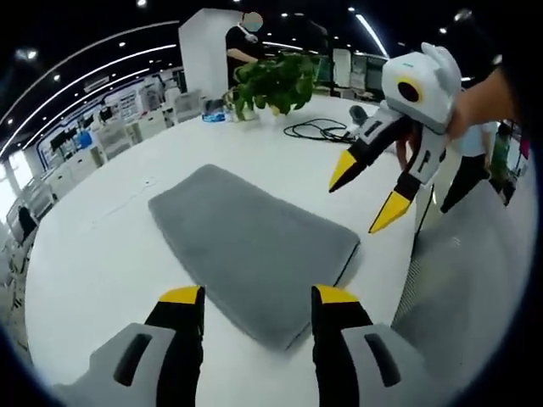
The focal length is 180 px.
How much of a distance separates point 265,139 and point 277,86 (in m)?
0.211

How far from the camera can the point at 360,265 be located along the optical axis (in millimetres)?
214

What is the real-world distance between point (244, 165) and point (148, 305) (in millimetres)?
363

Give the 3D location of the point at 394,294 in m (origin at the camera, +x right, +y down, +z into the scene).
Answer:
(0.171, 0.116, 0.171)

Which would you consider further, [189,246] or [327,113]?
[327,113]

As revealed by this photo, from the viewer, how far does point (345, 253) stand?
0.223 m

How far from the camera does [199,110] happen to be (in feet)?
7.832

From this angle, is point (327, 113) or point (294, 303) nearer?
point (294, 303)

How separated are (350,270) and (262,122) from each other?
698 mm

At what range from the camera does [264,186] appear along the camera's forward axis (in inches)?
14.27

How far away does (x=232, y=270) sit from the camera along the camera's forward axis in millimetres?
227

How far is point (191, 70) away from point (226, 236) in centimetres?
381.4

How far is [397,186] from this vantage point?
145 millimetres

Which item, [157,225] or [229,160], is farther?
[229,160]

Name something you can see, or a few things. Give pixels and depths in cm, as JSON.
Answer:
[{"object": "towel", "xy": [247, 241], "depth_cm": 26.1}]

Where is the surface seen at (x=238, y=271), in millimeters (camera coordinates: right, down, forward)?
(-35, 85, 225)

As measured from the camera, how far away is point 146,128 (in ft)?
6.432

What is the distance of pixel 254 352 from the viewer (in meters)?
0.146
